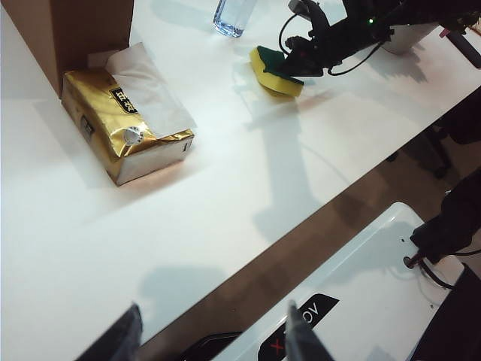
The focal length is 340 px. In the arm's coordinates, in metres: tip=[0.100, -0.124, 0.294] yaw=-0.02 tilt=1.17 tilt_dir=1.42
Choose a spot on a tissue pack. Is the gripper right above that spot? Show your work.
Tissue pack: at (124, 123)
Where the gripper would land: below the image
Gap right in the image: about -0.071 m
Gap up in the image: about 0.255 m
Image right, in the arm's axes = (cos(yaw), sin(yaw)) = (cos(-0.02), sin(-0.02)) = (1.000, -0.020)
Image up, in the arm's axes = (-sin(yaw), cos(yaw)) = (0.020, 1.000)
Move = gap right * image right + gap up * image up = -0.071 * (1.000, -0.020) + 0.255 * (0.020, 1.000) = (-0.066, 0.256) m
New position = tip + move = (0.100, -0.124) + (-0.066, 0.256) = (0.034, 0.132) m
Distance to move = sqrt((-0.066)^2 + 0.256^2) = 0.264 m
Lined up (within 0.02 m)? 0.264 >= 0.02, so no
